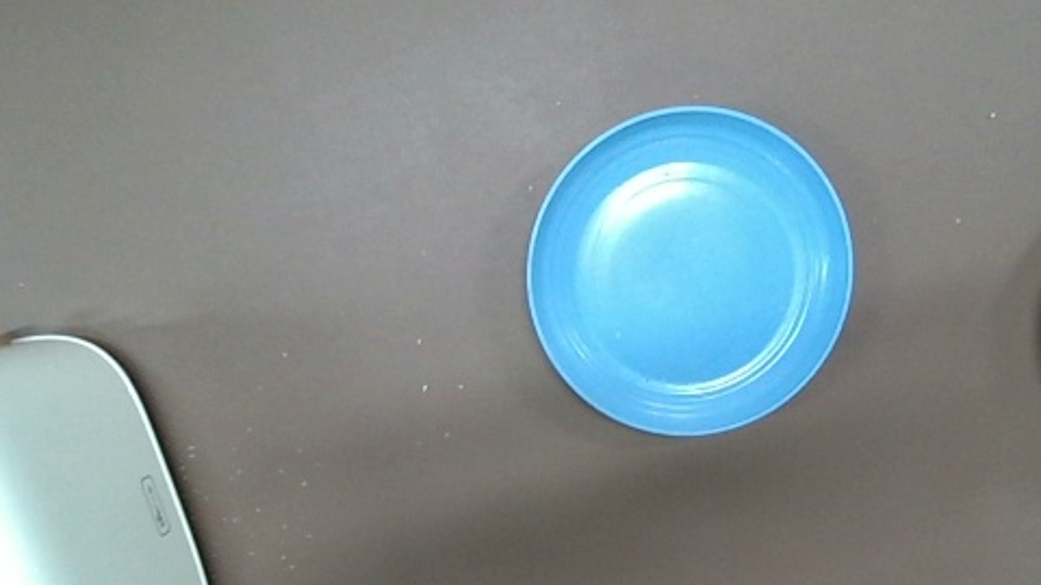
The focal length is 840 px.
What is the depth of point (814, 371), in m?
0.520
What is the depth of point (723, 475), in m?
0.555
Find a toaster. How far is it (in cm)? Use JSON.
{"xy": [31, 553], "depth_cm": 39.5}
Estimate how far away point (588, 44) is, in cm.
50.3
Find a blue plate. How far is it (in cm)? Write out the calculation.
Position in the image: (692, 254)
Endpoints: (689, 107), (689, 434)
Span in the image = 434 − 107 = 327 px
Actual span ≈ 19.8 cm
Distance = focal length × actual span / span in the image = 840 × 19.8 / 327 = 50.9 cm
